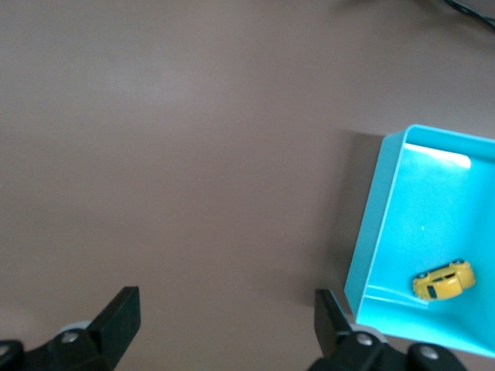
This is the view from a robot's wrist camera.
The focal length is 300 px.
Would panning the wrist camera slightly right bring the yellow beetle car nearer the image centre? yes
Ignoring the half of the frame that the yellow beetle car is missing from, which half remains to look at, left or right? right
